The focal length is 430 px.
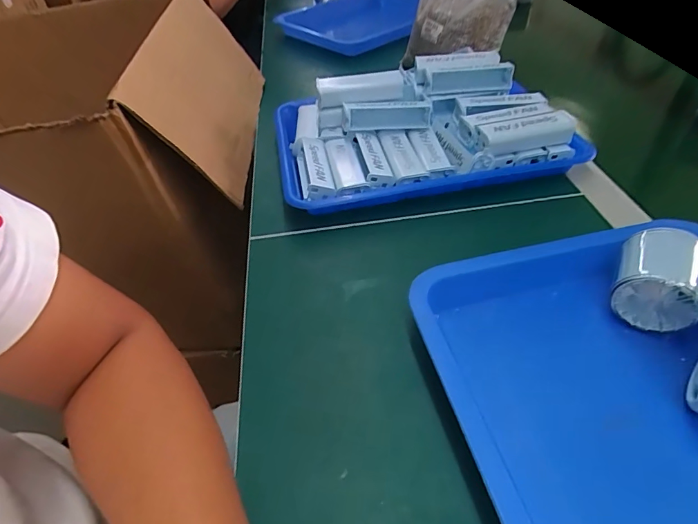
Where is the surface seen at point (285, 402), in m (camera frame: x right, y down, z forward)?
(-0.044, 0.099, 0.301)

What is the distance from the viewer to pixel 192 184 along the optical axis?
0.514 m

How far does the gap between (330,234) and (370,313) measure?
11.0 centimetres

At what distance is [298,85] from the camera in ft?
2.496

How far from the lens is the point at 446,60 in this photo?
1.792 ft

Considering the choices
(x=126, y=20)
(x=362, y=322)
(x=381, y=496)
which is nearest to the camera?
(x=381, y=496)

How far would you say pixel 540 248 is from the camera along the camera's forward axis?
0.355m

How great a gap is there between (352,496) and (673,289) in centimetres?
25.4

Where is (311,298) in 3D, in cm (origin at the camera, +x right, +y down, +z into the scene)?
(-3.3, 3.2, 37.4)

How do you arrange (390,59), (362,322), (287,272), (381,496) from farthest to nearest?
(390,59) → (287,272) → (362,322) → (381,496)

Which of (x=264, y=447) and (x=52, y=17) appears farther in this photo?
(x=52, y=17)

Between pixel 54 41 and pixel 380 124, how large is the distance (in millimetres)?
655

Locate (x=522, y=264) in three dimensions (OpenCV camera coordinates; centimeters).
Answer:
(14.0, 0.2, 34.7)

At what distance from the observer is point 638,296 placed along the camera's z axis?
12.31 inches

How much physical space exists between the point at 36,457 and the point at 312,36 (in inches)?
31.34

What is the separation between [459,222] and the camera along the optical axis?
17.66 inches

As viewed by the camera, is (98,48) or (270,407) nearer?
(270,407)

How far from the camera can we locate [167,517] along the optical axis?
207mm

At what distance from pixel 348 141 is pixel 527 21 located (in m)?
0.869

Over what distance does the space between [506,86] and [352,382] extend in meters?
0.414

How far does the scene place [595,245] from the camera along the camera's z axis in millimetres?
352

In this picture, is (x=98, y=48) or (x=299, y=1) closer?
(x=98, y=48)

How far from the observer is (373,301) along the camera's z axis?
0.369 m
